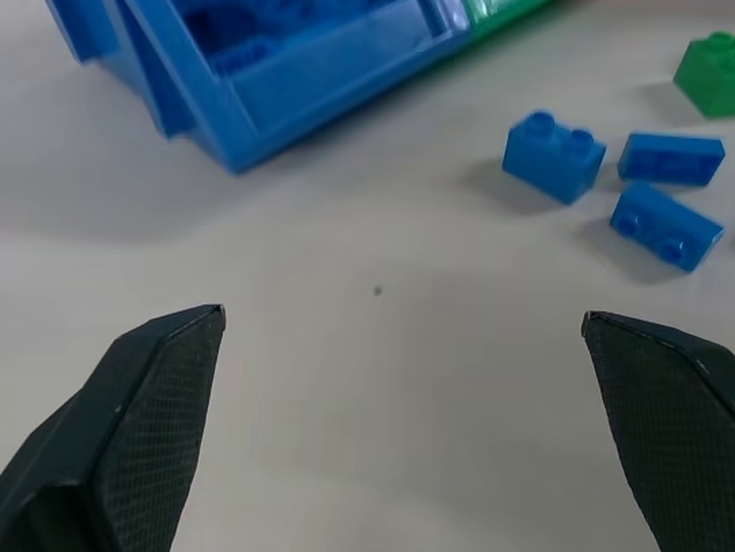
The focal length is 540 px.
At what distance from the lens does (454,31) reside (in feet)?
0.750

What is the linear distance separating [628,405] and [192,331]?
2.84 inches

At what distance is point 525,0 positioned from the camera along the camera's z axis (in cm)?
24.9

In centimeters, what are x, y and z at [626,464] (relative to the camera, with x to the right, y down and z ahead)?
(4.2, 3.0, 8.5)

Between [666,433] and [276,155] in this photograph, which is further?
[276,155]

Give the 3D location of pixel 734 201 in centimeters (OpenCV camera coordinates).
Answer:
(13.1, -2.6, 18.9)

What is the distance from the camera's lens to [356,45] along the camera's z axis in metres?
0.209

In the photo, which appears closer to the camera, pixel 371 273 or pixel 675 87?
pixel 371 273

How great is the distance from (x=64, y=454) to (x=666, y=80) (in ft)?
0.873

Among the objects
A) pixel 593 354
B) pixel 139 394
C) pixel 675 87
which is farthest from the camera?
pixel 675 87

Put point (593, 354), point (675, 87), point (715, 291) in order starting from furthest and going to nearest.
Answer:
1. point (675, 87)
2. point (715, 291)
3. point (593, 354)

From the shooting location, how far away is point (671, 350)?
3.04 inches

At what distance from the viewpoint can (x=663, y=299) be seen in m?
0.162

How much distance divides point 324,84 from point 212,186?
5.7 centimetres

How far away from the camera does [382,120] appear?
225 millimetres

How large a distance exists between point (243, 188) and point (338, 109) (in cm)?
4.8

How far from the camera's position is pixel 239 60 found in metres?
0.201

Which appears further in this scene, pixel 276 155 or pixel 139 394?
pixel 276 155

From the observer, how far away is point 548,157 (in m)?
0.191

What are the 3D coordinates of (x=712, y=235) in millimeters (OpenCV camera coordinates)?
(105, -12, 162)

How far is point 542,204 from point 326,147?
0.281 feet

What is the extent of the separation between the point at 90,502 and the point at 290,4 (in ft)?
0.921

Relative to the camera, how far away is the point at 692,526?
0.225 ft
